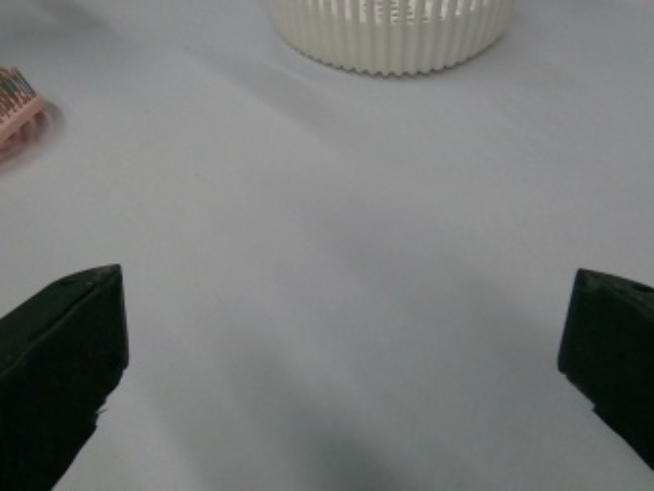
How far off is the point at (642, 434) from whoever took this picture? Use cm.
Answer:
7.5 cm.
Could you check which is nearer to the camera, the point at (544, 232) or the point at (115, 72)?
Answer:
The point at (544, 232).
Estimate the camera's range to the point at (546, 365). Use cm.
Answer:
15.0 cm.
What distance is the point at (452, 246) from the camera at? Use cm.
Answer:
18.0 cm.
Tell me how far it is between the point at (115, 72) and the point at (452, 246). Use cm.
Answer:
24.0 cm.
What is the distance between the camera and the point at (558, 146)? Use cm.
Answer:
20.7 cm.
What's the depth of the point at (385, 181) in this frame? Use cm.
Answer:
20.4 cm.
